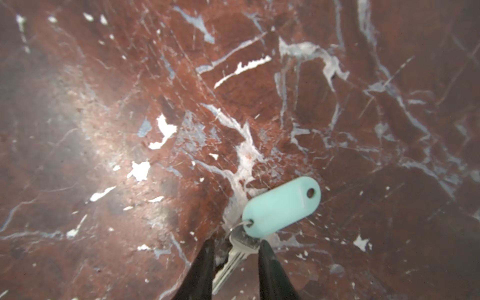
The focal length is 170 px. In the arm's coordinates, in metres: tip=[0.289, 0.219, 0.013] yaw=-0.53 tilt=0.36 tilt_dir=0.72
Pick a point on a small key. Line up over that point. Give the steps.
Small key: pixel (245, 244)
Going straight down, the gripper lands at: (231, 242)
Offset right in the picture ≈ 0.008 m
Offset up in the picture ≈ -0.002 m
Picture right, in the arm's axes = (cos(yaw), sin(yaw)) = (cos(-0.53), sin(-0.53)) = (0.863, -0.506)
Picture up, in the arm's axes = (-sin(yaw), cos(yaw)) = (0.506, 0.863)
Move = offset right × picture right + offset up × picture up = 0.008 × (0.863, -0.506) + (-0.002) × (0.506, 0.863) = (0.006, -0.006) m
Target = tip + move = (0.289, 0.219) + (0.006, -0.006) = (0.295, 0.213) m
Length of the move = √(0.006² + (-0.006)²) = 0.008 m
Lined up before moving (within 0.02 m)? 0.008 < 0.02, so yes
